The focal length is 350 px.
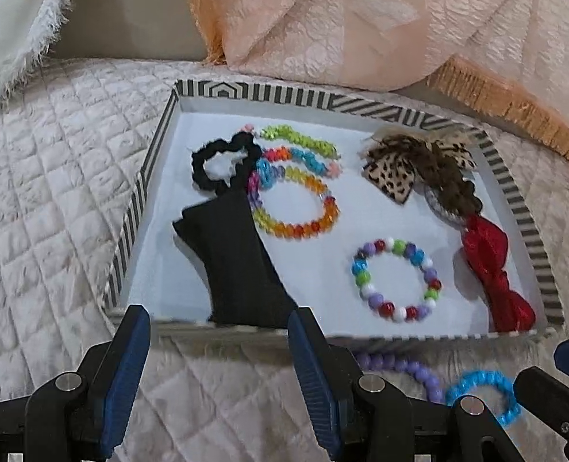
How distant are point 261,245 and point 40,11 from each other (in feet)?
1.21

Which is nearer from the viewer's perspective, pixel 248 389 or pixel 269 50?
pixel 248 389

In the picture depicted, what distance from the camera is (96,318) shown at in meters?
0.21

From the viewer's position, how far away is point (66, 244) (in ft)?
0.78

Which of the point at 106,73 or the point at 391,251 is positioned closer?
the point at 391,251

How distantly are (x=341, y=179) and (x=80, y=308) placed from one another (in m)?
0.24

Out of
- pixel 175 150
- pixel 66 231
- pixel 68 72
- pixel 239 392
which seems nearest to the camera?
pixel 239 392

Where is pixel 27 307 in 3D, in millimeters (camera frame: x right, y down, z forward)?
(-181, 56, 200)

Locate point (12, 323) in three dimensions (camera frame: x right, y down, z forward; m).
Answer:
(-0.189, 0.067, 0.190)

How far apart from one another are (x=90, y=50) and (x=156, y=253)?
422 mm

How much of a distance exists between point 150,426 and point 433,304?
215 millimetres

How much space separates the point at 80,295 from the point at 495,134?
547mm

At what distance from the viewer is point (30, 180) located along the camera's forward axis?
0.27m

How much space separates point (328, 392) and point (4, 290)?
0.25m

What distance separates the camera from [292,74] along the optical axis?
1.381ft

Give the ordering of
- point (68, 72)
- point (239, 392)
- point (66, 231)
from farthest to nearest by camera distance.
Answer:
point (68, 72) > point (66, 231) > point (239, 392)

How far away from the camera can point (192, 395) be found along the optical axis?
19.3 cm

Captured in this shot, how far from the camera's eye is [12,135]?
299 mm

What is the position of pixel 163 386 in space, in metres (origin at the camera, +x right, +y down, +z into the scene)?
(-0.071, 0.096, 0.192)

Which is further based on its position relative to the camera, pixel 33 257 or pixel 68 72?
pixel 68 72

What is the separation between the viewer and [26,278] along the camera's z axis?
213mm

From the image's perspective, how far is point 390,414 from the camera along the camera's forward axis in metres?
0.07

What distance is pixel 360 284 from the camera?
255 mm
